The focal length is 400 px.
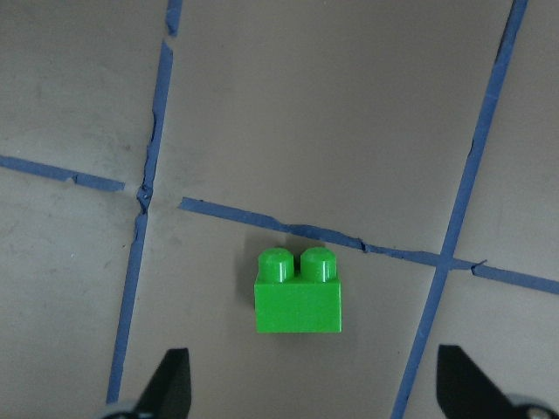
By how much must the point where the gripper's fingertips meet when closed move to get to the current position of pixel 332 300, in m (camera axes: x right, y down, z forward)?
(0.023, 0.008, 0.131)

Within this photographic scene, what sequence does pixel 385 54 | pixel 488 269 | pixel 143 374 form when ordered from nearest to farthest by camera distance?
pixel 385 54 → pixel 488 269 → pixel 143 374

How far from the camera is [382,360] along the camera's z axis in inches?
13.03

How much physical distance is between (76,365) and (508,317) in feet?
1.19

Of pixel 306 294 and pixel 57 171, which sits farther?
pixel 57 171

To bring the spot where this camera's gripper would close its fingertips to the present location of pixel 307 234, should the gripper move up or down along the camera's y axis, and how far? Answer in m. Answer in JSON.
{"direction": "up", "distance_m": 0.038}

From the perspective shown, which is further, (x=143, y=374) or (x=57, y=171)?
(x=143, y=374)

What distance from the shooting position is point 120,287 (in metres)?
0.33

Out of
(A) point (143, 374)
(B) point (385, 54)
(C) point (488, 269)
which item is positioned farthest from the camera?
(A) point (143, 374)

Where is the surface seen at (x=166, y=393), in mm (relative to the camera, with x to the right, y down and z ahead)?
(-34, 54, 116)

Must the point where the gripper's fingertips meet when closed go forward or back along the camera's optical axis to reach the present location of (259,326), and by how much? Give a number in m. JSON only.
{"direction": "forward", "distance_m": 0.137}

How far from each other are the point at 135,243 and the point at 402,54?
0.25 m

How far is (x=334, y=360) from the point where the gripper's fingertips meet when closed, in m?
0.19

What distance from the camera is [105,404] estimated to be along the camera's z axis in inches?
13.89

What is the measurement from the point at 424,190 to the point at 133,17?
25.0 centimetres

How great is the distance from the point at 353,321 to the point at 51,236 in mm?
255

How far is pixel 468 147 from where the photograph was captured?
29.7 centimetres

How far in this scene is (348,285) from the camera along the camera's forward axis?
322 millimetres

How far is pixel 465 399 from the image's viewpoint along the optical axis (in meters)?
0.12

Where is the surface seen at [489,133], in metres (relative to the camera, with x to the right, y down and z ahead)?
(0.150, -0.054, 0.295)

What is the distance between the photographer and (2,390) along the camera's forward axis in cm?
35.7

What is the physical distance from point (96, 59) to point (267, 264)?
0.20 meters

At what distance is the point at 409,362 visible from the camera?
1.083 ft

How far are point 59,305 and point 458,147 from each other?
0.34 m

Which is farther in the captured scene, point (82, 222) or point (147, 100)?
point (82, 222)

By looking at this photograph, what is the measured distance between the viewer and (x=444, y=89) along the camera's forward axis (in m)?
0.29

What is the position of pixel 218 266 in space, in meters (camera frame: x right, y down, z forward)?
(-0.053, 0.048, 0.325)
